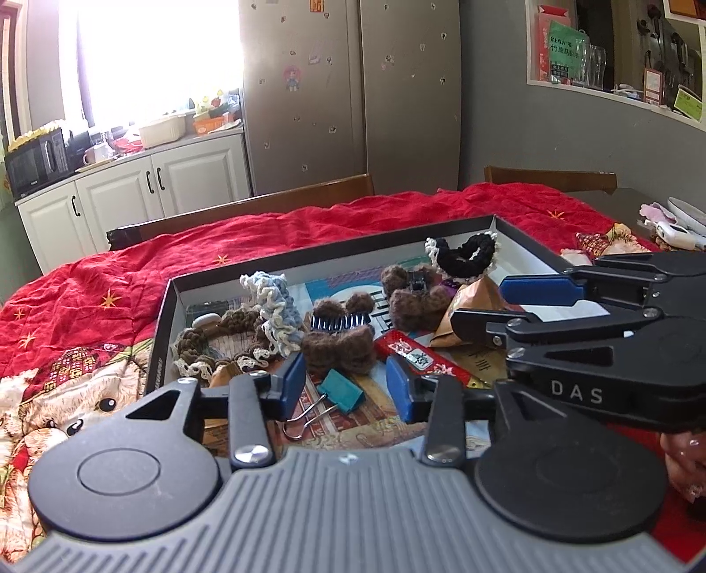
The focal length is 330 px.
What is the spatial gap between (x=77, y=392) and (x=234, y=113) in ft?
5.185

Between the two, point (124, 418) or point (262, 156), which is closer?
point (124, 418)

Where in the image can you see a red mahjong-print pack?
(415, 357)

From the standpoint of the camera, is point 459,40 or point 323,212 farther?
point 459,40

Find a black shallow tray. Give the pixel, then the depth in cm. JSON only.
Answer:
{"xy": [336, 260], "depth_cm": 28.2}

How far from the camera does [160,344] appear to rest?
18.7 centimetres

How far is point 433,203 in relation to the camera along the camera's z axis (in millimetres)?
433

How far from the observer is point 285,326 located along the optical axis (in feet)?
0.589

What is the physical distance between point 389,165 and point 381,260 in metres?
1.092

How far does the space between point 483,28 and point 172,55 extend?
1639 millimetres

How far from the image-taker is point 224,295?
260 mm

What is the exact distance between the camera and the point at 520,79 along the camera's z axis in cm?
96.0

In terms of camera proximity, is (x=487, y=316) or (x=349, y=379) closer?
(x=487, y=316)

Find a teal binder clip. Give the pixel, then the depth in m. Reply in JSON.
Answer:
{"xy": [342, 390], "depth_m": 0.180}

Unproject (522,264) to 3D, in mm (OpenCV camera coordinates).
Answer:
(168, -15, 287)

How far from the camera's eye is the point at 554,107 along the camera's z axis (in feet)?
2.858

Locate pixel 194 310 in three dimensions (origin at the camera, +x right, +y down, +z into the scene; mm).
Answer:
(-129, 25, 251)

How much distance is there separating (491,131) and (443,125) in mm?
213

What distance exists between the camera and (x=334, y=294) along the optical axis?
0.268 m

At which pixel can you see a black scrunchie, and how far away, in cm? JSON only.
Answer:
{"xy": [468, 249], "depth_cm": 28.2}

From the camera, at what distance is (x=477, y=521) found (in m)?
0.041

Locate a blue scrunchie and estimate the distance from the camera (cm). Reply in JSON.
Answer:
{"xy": [278, 309], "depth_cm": 18.0}
